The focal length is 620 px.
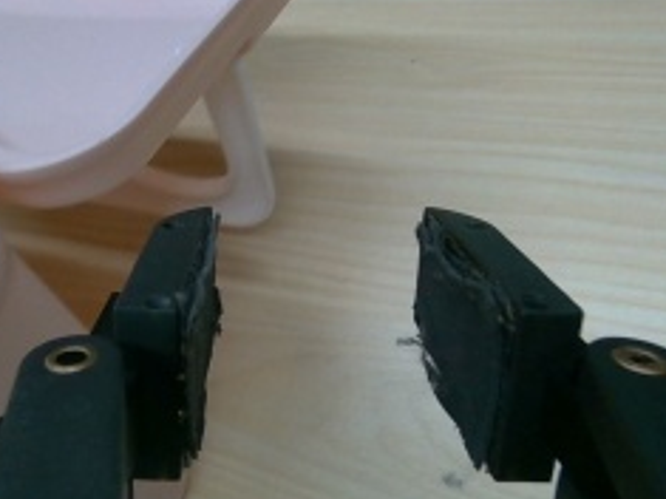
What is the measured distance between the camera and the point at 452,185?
260 mm

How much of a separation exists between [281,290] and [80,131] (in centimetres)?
9.9

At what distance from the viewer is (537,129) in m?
0.270

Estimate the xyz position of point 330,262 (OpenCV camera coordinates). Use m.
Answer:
(-0.002, 0.005, 0.248)

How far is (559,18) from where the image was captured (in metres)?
0.306

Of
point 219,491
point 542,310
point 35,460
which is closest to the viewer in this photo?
point 35,460

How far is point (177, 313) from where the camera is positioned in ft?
0.235

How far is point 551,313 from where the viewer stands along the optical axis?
0.073 metres

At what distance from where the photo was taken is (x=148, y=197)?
0.279 meters

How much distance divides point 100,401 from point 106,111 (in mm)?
154

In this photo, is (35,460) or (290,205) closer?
(35,460)

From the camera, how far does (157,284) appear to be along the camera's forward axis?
0.249ft

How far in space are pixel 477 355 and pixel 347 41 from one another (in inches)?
10.79

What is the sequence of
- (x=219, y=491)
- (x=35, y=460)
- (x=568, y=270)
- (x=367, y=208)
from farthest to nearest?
(x=367, y=208) > (x=568, y=270) > (x=219, y=491) > (x=35, y=460)

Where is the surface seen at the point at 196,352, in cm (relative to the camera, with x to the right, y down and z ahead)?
(-1.7, 1.3, 7.8)

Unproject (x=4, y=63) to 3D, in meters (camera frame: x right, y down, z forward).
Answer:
(-0.128, -0.073, 0.225)

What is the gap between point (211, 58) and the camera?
170mm

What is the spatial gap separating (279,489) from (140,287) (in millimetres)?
145

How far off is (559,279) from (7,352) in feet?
0.612

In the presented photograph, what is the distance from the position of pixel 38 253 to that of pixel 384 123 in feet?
0.566

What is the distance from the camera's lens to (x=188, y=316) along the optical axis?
7.3 cm

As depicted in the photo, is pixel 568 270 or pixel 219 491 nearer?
pixel 219 491

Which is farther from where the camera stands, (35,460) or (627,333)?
(627,333)
